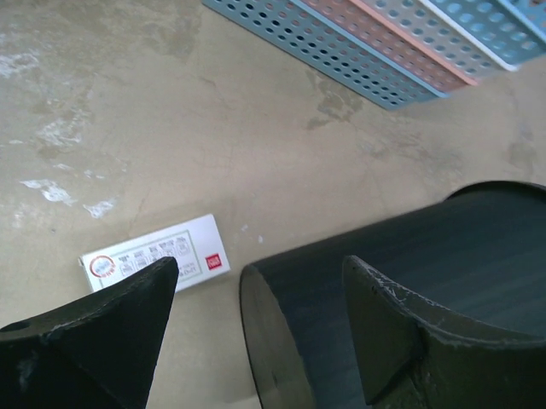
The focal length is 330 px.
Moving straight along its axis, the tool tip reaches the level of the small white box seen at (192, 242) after nine centimetres.
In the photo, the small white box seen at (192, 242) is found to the left of the gripper.
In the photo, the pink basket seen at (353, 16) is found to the right of the gripper.
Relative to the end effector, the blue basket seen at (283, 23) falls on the right.
